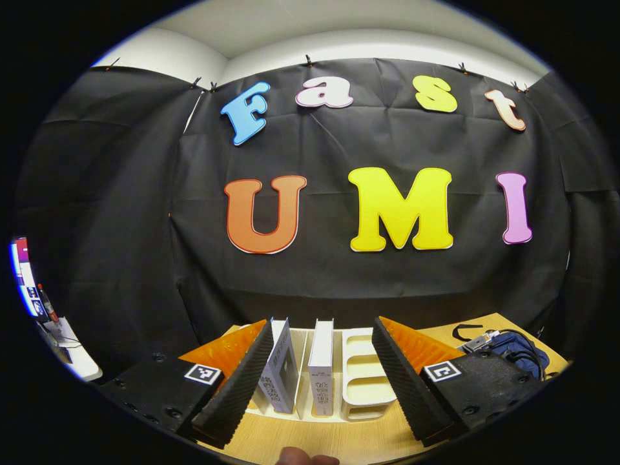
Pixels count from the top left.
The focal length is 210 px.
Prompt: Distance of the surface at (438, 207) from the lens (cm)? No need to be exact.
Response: ~54 cm

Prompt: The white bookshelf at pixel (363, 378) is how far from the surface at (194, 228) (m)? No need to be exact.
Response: ~0.70 m

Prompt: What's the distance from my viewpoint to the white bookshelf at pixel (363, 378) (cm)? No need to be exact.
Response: ~25 cm

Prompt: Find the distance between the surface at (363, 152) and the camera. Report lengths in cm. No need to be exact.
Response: ~58 cm

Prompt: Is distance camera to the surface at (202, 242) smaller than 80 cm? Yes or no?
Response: yes

